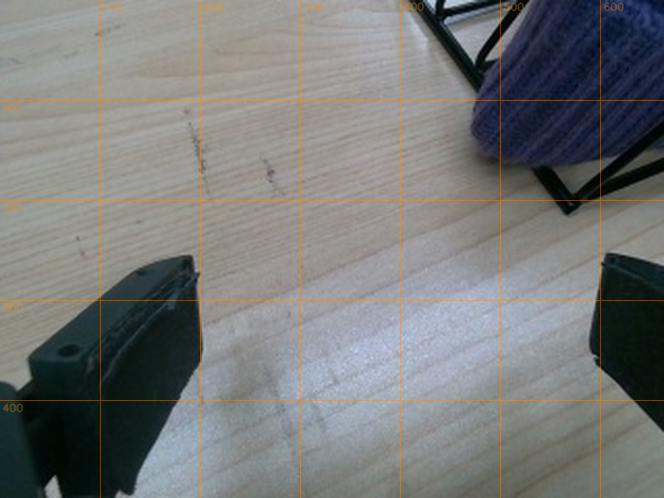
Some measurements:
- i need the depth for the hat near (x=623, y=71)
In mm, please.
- Relative to the camera, the hat near (x=623, y=71) sits at a depth of 100 mm.
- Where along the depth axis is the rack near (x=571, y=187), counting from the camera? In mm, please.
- Along the camera's viewing axis, the rack near (x=571, y=187) is 148 mm out.
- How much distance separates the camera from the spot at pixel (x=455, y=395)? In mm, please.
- In camera coordinates, the spot at pixel (x=455, y=395) has a depth of 123 mm.
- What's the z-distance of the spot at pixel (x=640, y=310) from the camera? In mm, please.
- From the viewpoint of this photo, the spot at pixel (x=640, y=310) is 79 mm away.
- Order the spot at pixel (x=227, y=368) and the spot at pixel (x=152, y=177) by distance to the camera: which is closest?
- Of the spot at pixel (x=227, y=368) and the spot at pixel (x=152, y=177), the one in front from the camera's view is the spot at pixel (x=227, y=368).
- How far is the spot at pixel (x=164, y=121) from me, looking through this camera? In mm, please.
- The photo places the spot at pixel (x=164, y=121) at a depth of 165 mm.
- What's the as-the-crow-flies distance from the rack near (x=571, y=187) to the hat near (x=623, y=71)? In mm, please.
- The segment joining the rack near (x=571, y=187) and the hat near (x=623, y=71) has a length of 54 mm.
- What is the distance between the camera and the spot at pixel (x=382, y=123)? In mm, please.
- The distance between the lens and the spot at pixel (x=382, y=123) is 162 mm.
